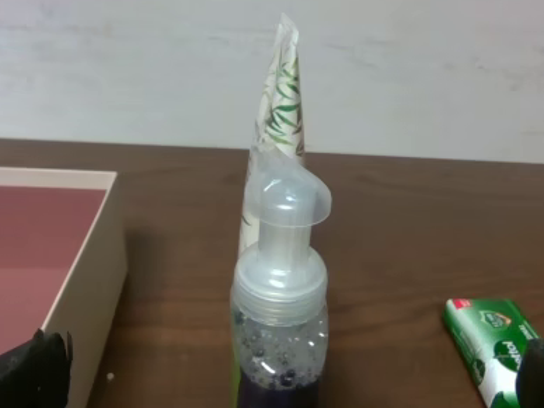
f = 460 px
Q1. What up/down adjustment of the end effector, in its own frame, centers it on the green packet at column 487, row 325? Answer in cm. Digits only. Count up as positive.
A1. -13.8

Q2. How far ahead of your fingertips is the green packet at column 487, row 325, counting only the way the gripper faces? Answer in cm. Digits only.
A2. 18.6

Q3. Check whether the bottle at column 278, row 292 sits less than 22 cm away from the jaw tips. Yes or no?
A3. Yes.

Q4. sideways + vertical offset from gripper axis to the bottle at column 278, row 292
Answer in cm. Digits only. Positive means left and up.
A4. (0.6, -3.6)

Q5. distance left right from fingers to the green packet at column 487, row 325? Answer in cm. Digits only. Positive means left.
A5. -13.7

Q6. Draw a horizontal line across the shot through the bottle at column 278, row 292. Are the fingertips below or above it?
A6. Below.

